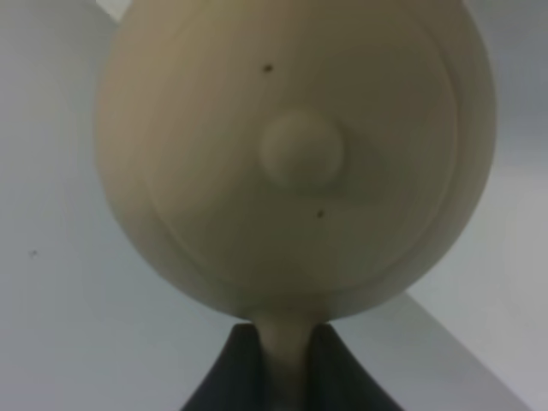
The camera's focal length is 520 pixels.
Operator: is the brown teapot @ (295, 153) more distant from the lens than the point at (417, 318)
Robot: No
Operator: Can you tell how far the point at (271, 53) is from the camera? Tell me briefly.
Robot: Somewhere near 9 cm.
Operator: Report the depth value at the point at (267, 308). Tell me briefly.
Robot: Looks like 11 cm.
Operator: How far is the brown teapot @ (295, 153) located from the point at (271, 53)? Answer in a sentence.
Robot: They're about 2 cm apart.
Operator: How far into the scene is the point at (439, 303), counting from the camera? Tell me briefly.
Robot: 29 cm, roughly.
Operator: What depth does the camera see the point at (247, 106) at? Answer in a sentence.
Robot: It's about 9 cm away.
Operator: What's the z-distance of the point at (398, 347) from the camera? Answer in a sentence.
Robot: That's 29 cm.
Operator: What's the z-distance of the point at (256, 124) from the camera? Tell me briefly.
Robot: About 9 cm.
